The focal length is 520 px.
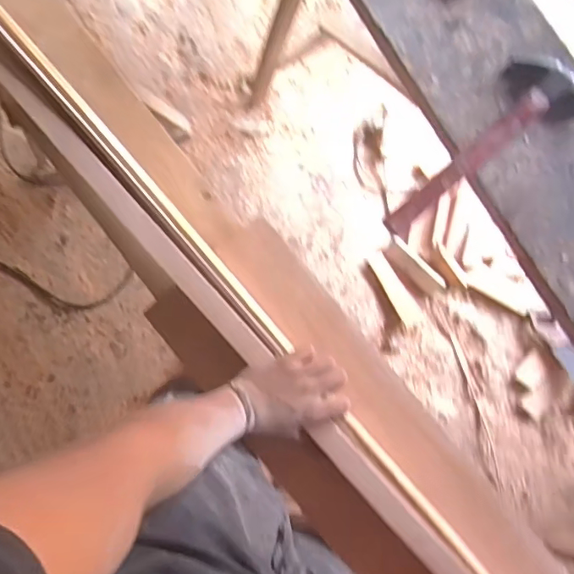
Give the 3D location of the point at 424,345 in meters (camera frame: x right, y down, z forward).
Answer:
(0.363, 0.154, 1.384)

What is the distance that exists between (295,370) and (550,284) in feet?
1.254

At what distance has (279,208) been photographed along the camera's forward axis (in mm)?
1391

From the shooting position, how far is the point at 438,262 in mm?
1361

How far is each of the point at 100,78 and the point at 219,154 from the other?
28.29 inches

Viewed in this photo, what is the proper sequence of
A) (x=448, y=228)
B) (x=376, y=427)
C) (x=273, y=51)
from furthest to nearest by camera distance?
(x=448, y=228) > (x=273, y=51) > (x=376, y=427)

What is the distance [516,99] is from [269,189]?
0.771 meters

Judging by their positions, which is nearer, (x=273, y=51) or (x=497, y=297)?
(x=273, y=51)

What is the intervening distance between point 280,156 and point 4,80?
2.663 feet

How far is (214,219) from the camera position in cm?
69.3

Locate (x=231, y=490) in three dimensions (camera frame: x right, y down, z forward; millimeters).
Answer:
(-54, 198, 521)

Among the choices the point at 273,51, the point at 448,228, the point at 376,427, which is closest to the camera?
the point at 376,427

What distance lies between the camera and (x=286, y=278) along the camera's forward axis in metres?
0.672

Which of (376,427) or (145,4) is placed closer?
(376,427)

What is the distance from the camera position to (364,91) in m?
1.412

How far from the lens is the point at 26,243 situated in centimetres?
141.3

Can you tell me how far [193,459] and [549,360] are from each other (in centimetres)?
116.1

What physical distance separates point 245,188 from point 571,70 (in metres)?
0.865

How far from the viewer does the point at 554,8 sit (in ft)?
4.380

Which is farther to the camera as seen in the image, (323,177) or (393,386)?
(323,177)

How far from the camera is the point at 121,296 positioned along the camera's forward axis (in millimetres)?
1397

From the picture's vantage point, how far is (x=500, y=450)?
1.341 meters

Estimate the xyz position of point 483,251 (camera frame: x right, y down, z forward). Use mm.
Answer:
(510, -94, 1343)
